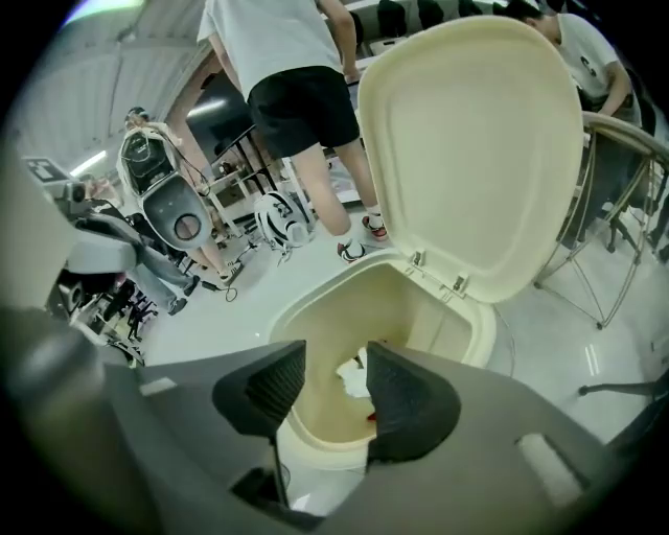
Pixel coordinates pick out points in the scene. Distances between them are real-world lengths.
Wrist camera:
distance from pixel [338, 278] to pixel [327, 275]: 0.63 meters.
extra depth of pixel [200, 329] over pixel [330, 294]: 0.63 meters.
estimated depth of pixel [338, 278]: 0.24 meters.
